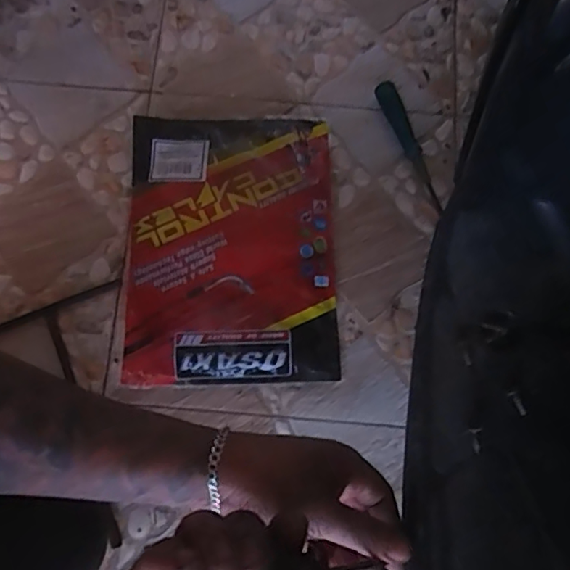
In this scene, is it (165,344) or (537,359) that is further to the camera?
(165,344)

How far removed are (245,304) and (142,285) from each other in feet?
0.402

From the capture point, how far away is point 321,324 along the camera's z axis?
0.629 meters

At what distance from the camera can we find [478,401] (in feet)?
1.196

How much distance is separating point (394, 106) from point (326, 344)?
31.5 centimetres

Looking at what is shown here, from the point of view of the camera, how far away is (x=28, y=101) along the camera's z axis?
698 mm

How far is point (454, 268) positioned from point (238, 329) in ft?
0.958

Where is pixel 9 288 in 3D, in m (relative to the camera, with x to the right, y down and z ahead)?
(-0.323, 0.004, 0.641)

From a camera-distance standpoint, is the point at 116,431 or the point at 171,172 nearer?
the point at 116,431

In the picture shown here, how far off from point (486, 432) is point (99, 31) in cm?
66.6

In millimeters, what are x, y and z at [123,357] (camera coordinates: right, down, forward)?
(-182, 81, 616)

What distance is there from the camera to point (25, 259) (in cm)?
64.7

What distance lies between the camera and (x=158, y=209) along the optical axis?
2.141 ft

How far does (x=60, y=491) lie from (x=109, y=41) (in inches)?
23.63

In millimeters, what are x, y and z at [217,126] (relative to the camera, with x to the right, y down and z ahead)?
(-85, -199, 686)

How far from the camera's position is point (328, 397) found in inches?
24.37

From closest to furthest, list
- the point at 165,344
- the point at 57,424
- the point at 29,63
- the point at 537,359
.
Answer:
the point at 57,424 < the point at 537,359 < the point at 165,344 < the point at 29,63

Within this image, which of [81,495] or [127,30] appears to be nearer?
[81,495]

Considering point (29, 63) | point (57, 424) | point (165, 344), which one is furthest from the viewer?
point (29, 63)

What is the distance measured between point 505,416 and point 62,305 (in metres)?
0.491

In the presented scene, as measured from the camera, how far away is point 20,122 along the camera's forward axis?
684 millimetres

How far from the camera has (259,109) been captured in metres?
0.695

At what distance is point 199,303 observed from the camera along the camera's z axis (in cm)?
62.8
